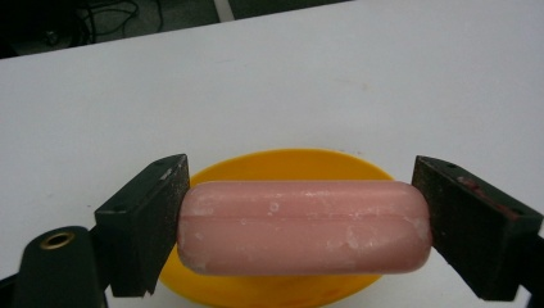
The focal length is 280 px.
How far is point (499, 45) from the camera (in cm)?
28.9
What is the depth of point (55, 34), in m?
1.27
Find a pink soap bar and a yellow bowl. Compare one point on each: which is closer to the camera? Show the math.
Pink soap bar: at (276, 227), depth: about 7.8 cm
Yellow bowl: at (297, 163), depth: about 15.4 cm
Comparison: 7.8 < 15.4
Closer: pink soap bar
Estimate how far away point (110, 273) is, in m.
0.07
